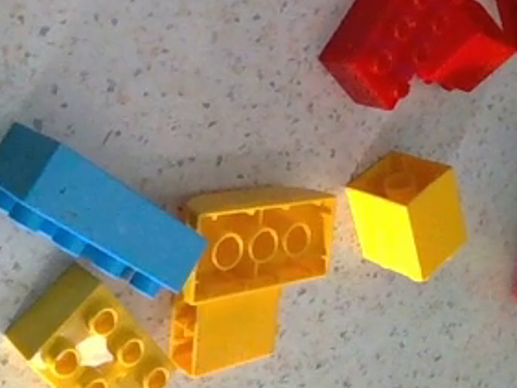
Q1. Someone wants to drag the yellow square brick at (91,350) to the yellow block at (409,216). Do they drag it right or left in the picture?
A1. Right

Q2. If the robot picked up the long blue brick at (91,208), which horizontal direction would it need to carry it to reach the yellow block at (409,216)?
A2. Right

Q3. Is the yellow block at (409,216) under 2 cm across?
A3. No

